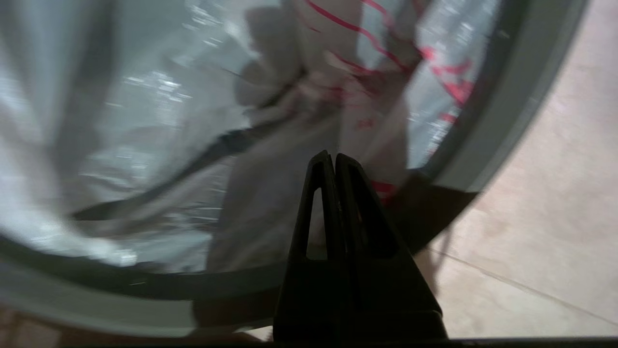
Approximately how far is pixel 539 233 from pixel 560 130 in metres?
0.13

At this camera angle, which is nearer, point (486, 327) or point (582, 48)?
point (582, 48)

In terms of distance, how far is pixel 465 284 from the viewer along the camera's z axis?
420 millimetres

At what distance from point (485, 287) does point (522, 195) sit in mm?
139

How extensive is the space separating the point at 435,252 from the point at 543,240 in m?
0.14

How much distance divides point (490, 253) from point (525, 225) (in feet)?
0.18

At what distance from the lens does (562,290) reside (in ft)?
1.35

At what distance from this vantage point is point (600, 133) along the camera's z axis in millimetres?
339

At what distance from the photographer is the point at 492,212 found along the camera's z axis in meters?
0.38

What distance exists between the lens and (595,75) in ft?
1.04

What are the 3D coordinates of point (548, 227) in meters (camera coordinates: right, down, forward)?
(0.303, 0.066, 0.384)

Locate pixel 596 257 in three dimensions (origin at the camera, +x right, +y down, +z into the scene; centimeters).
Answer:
(37.2, 10.6, 39.2)

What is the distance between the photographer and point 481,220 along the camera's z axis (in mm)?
389

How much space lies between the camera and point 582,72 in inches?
12.55

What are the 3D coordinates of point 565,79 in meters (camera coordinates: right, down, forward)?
(0.272, -0.102, 0.323)

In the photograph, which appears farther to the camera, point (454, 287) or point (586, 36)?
point (454, 287)

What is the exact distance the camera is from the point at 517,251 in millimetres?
398

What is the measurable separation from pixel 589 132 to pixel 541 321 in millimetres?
268

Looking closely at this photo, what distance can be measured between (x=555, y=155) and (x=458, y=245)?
15.4 centimetres

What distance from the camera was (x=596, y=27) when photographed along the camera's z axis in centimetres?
30.4

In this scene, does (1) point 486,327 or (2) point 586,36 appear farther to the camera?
(1) point 486,327
